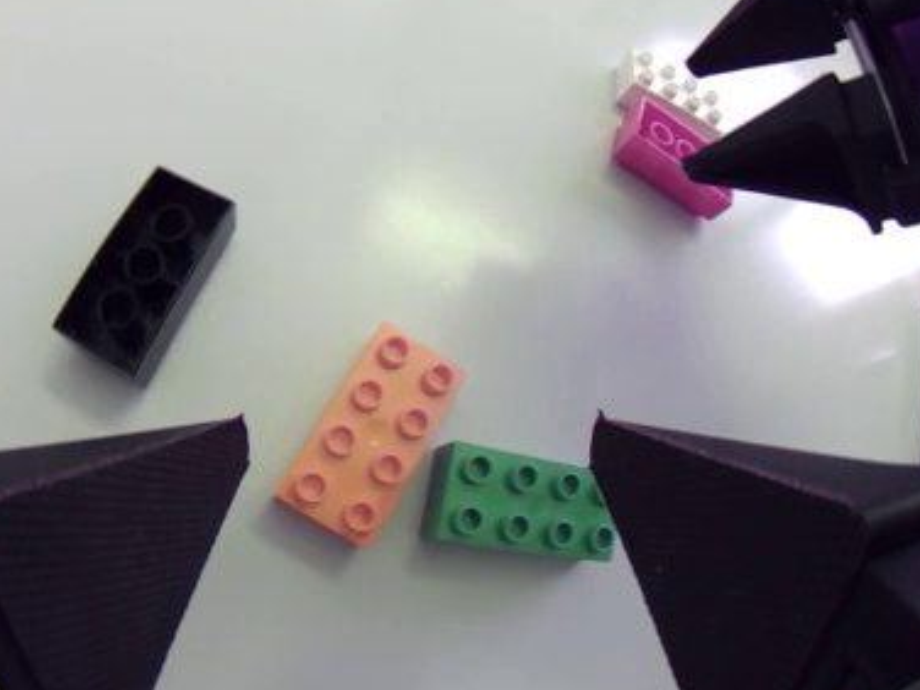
(1) With a horizontal ruler's zero at the left edge of the photo, which has the larger reading, the orange eight-stud plastic brick at (370,429) or the black brick at (150,267)?
1) the black brick 2) the orange eight-stud plastic brick
Solution: 2
(2) If the camera were centred on the black brick at (150,267) and should pan to centre the orange eight-stud plastic brick at (370,429), which pan direction would be an error, left or right?
1) left 2) right
Solution: 1
(3) In a top-to-bottom list of what's in the photo, would the orange eight-stud plastic brick at (370,429) be placed after the black brick at (150,267)?
1) yes 2) no
Solution: 1
